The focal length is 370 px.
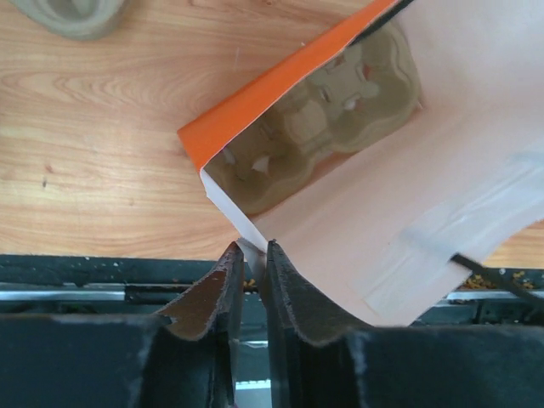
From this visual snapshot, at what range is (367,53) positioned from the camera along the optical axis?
0.351 m

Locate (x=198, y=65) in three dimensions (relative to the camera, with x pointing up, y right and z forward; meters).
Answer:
(0.136, -0.072, 0.357)

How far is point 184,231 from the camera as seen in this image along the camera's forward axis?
38.9cm

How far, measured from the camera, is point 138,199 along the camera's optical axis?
37.0 centimetres

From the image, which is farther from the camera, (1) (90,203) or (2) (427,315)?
(2) (427,315)

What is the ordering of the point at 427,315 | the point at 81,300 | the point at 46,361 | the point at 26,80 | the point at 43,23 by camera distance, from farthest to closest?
the point at 427,315, the point at 81,300, the point at 26,80, the point at 43,23, the point at 46,361

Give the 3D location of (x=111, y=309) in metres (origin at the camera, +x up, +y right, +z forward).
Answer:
(-0.113, -0.171, 0.382)

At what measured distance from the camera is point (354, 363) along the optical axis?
0.035 metres

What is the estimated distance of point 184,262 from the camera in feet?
1.331

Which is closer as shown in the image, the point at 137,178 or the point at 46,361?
the point at 46,361

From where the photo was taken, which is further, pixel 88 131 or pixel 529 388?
pixel 88 131

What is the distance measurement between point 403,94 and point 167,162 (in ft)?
0.791

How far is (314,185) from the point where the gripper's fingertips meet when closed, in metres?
0.218

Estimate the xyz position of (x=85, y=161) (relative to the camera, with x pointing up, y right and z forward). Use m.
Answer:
(0.041, -0.182, 0.349)

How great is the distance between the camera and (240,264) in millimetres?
120

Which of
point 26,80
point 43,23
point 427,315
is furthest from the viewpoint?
point 427,315

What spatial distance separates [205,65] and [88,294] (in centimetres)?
26.5

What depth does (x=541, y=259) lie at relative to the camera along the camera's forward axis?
1.727 ft

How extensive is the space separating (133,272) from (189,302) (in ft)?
1.121

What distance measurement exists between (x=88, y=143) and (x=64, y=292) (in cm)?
16.0

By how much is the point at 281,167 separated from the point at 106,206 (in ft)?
0.591

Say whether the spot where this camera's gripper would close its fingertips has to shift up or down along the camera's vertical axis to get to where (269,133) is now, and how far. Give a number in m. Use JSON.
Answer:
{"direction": "up", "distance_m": 0.087}

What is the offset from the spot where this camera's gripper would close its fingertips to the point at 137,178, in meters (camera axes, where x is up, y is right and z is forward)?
(0.044, -0.129, 0.216)

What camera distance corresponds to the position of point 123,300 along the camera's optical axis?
1.275ft

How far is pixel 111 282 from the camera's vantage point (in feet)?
1.287

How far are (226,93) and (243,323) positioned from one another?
0.259m

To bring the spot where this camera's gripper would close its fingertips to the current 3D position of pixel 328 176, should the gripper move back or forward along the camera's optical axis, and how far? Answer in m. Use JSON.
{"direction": "forward", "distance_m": 0.209}
